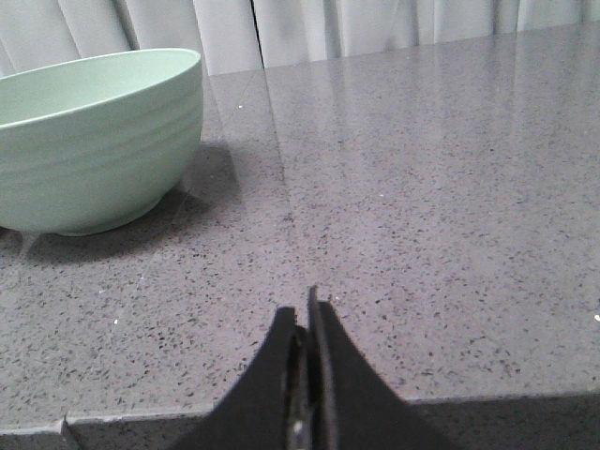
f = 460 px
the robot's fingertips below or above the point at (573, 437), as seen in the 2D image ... above
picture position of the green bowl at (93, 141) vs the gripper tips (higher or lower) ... higher
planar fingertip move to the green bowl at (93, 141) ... left: 5 inches; up: 1 inch
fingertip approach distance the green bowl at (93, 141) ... 6 inches
